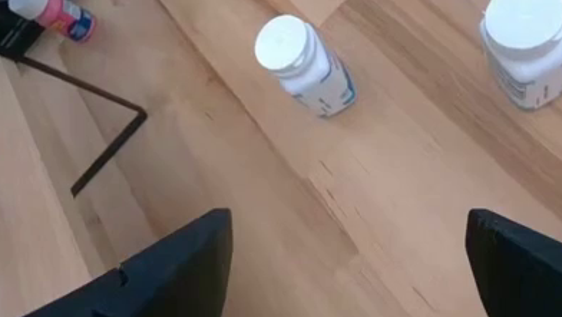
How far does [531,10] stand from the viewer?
22.8 centimetres

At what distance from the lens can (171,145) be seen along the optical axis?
44.3 centimetres

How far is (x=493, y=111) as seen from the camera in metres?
0.306

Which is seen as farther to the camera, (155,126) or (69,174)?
(69,174)

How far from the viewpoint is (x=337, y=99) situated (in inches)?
13.57

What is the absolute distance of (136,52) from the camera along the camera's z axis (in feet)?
1.631

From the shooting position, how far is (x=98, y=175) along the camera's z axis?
48.3cm

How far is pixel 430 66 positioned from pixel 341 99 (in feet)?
0.230

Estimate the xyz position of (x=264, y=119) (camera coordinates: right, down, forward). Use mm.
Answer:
(-13, -33, 398)

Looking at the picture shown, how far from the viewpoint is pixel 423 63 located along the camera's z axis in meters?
0.338

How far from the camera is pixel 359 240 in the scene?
0.333m

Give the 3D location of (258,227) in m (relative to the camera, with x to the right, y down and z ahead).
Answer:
(-0.017, 0.055, 0.377)

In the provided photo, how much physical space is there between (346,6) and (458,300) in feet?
0.801

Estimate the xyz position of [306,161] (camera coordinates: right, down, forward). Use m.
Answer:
(0.021, 0.002, 0.369)

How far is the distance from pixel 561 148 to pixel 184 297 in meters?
0.283

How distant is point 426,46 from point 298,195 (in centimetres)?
15.0

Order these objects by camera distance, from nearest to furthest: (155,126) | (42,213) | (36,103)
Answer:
(42,213) < (155,126) < (36,103)

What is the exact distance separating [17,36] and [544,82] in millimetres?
591

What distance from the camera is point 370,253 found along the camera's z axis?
327 millimetres

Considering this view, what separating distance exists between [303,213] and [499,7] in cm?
20.0

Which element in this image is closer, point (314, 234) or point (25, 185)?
point (25, 185)

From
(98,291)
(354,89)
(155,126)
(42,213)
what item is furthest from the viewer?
(155,126)

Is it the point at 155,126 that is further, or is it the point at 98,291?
the point at 155,126
